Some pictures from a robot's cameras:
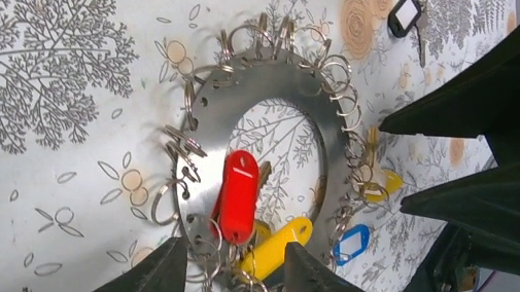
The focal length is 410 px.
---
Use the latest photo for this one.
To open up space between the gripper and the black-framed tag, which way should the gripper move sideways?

left

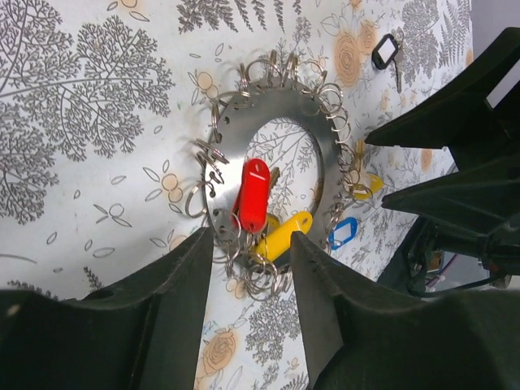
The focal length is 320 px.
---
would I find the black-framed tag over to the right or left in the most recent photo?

right

